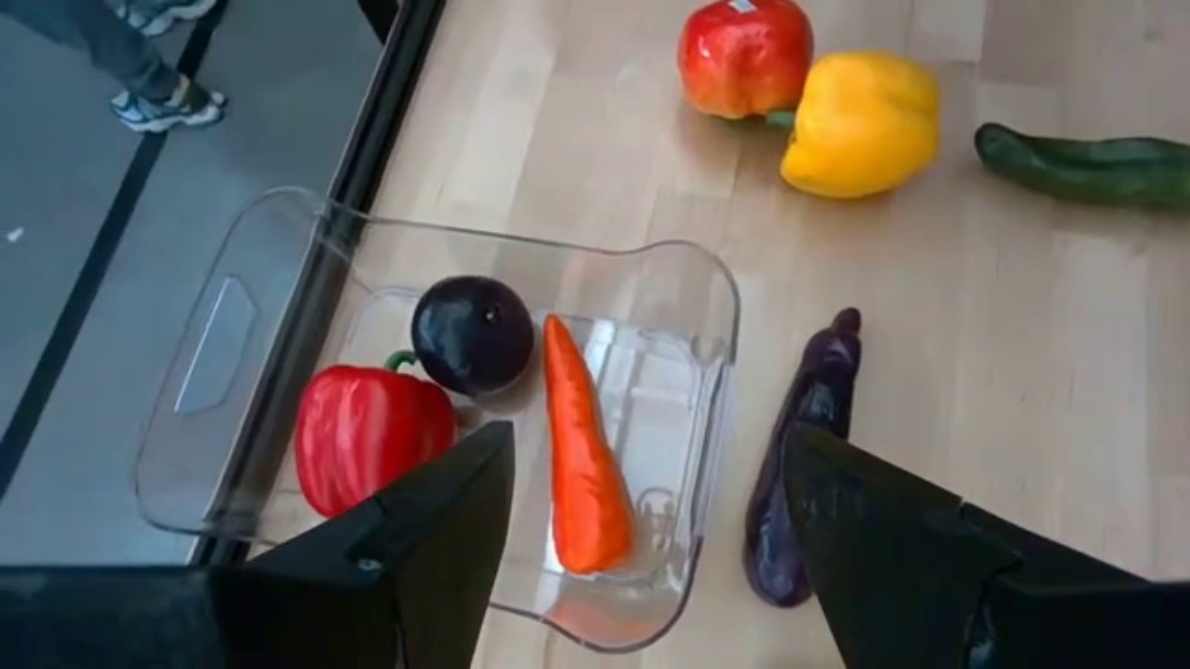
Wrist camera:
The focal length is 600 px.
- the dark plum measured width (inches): 2.7
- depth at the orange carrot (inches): 12.4
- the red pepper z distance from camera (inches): 11.6
